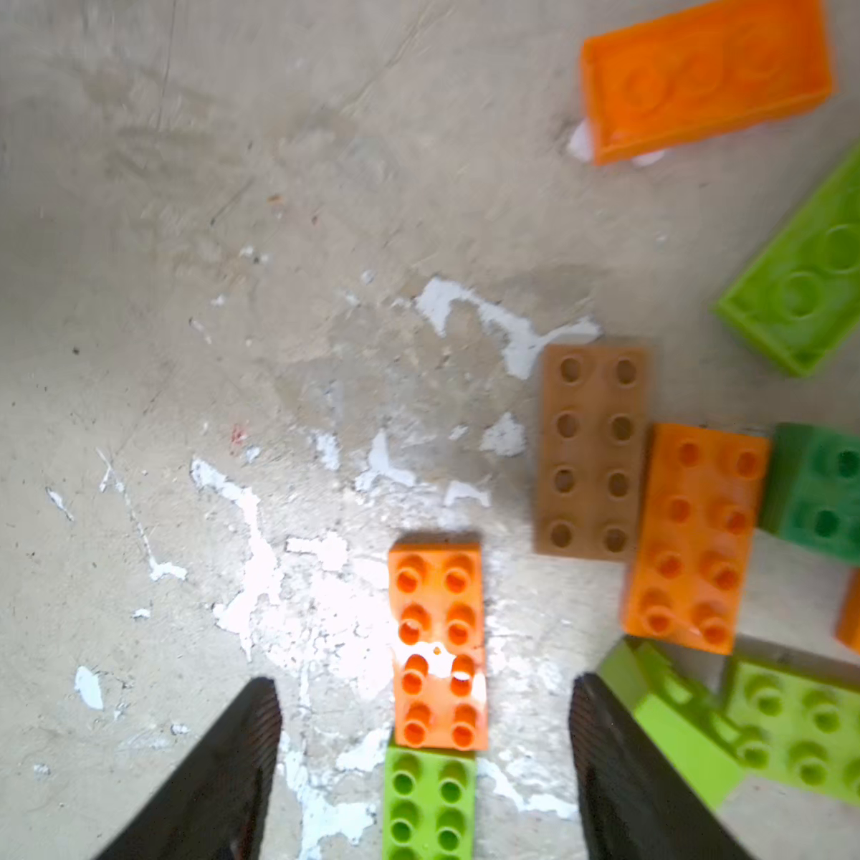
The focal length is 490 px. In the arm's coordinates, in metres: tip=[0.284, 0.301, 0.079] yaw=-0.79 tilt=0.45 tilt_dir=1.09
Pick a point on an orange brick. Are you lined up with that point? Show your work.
Orange brick: pixel (436, 643)
Where the gripper would land: (451, 586)
Gap right in the image ≈ -0.006 m
Gap up in the image ≈ -0.020 m
Image right, in the arm's axes = (cos(yaw), sin(yaw)) = (cos(-0.79), sin(-0.79)) = (0.704, -0.710)
Image up, in the arm's axes = (-sin(yaw), cos(yaw)) = (0.710, 0.704)
Move = gap right × image right + gap up × image up = -0.006 × (0.704, -0.710) + (-0.020) × (0.710, 0.704) = (-0.018, -0.010) m
Target = tip + move = (0.284, 0.301) + (-0.018, -0.010) = (0.266, 0.291) m
Length of the move = √((-0.018)² + (-0.010)²) = 0.021 m
Lined up (within 0.02 m)? 0.021 ≥ 0.02, so no
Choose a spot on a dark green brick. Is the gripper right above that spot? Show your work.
Dark green brick: pixel (850, 494)
Where the gripper would land: (451, 586)
Gap right in the image ≈ 0.110 m
Gap up in the image ≈ 0.033 m
Image right, in the arm's axes = (cos(yaw), sin(yaw)) = (cos(-0.79), sin(-0.79)) = (0.704, -0.710)
Image up, in the arm's axes = (-sin(yaw), cos(yaw)) = (0.710, 0.704)
Move = gap right × image right + gap up × image up = 0.110 × (0.704, -0.710) + 0.033 × (0.710, 0.704) = (0.101, -0.055) m
Target = tip + move = (0.284, 0.301) + (0.101, -0.055) = (0.385, 0.246) m
Length of the move = √(0.101² + (-0.055)²) = 0.115 m
Lined up (within 0.02 m)? 0.115 ≥ 0.02, so no
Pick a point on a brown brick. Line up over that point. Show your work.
Brown brick: pixel (590, 452)
Where the gripper would land: (451, 586)
Gap right in the image ≈ 0.043 m
Gap up in the image ≈ 0.042 m
Image right, in the arm's axes = (cos(yaw), sin(yaw)) = (cos(-0.79), sin(-0.79)) = (0.704, -0.710)
Image up, in the arm's axes = (-sin(yaw), cos(yaw)) = (0.710, 0.704)
Move = gap right × image right + gap up × image up = 0.043 × (0.704, -0.710) + 0.042 × (0.710, 0.704) = (0.060, -0.001) m
Target = tip + move = (0.284, 0.301) + (0.060, -0.001) = (0.344, 0.300) m
Length of the move = √(0.060² + (-0.001)²) = 0.060 m
Lined up already (within 0.02 m)? 0.060 ≥ 0.02, so no
